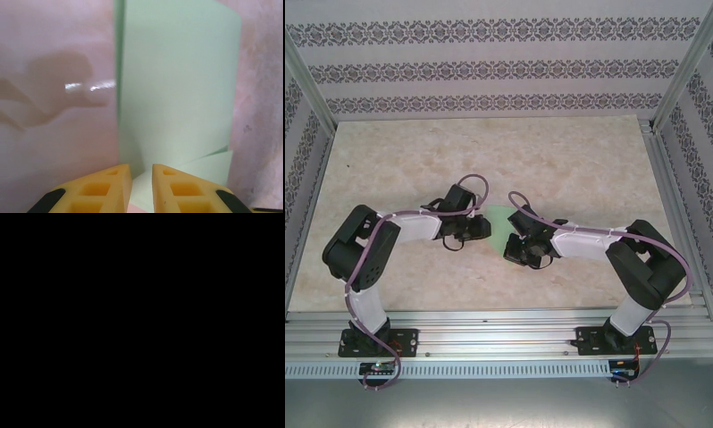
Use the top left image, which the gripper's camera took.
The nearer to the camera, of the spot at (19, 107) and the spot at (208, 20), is the spot at (19, 107).
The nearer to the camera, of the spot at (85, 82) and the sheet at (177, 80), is the spot at (85, 82).
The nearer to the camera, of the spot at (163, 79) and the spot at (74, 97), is the spot at (74, 97).
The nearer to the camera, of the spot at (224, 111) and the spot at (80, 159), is the spot at (80, 159).
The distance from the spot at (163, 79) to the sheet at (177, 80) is 1 cm.
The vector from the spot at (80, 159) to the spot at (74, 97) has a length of 3 cm.
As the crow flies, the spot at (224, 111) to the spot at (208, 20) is 7 cm.
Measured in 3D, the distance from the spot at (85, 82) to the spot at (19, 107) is 3 cm.
